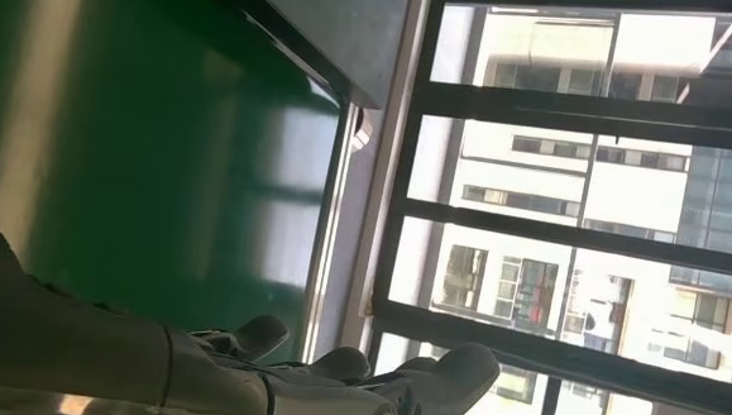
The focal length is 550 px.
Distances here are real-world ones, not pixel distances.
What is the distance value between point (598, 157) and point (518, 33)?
791 mm

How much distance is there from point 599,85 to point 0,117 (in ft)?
9.098

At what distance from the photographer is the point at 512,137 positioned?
9.134ft

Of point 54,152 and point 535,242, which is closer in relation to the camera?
point 54,152

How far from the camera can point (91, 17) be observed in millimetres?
404

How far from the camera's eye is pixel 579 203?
2615 mm

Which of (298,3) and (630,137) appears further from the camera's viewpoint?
(630,137)

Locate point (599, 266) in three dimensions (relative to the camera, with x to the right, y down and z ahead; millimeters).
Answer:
(1070, 271, 2527)

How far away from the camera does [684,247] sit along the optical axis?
2.412 meters

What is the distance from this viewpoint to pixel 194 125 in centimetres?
53.3

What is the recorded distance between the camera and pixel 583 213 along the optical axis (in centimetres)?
259.9

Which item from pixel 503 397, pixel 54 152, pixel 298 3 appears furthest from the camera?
pixel 503 397

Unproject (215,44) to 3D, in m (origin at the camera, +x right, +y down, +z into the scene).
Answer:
(-0.151, -0.163, 0.543)

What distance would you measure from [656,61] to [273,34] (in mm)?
2562

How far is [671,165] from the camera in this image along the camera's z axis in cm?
249.6

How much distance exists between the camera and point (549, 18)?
285.9 cm

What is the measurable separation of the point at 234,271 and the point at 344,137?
1.043 feet

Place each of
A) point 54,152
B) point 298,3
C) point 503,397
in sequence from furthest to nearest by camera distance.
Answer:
point 503,397
point 298,3
point 54,152

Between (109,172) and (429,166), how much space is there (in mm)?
2532

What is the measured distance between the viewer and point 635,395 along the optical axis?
233.8 centimetres

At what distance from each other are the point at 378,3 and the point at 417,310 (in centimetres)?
217.2

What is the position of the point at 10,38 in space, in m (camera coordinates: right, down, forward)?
(-0.234, -0.111, 0.349)

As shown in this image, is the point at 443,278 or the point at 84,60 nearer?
the point at 84,60
